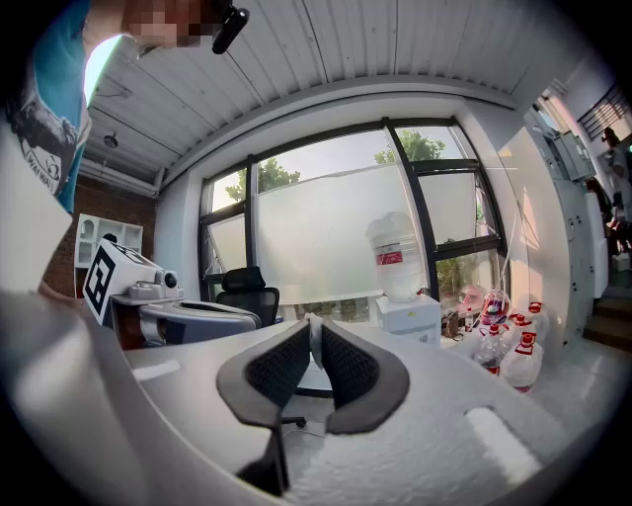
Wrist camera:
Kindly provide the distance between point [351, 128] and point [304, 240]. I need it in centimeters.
134.0 cm.
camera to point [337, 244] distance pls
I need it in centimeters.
134.7 cm.
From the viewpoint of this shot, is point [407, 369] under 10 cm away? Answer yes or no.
Yes.
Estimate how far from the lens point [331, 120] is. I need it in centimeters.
127.1 cm.
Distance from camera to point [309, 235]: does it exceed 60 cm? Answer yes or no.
Yes.
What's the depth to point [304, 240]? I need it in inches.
56.5 in.
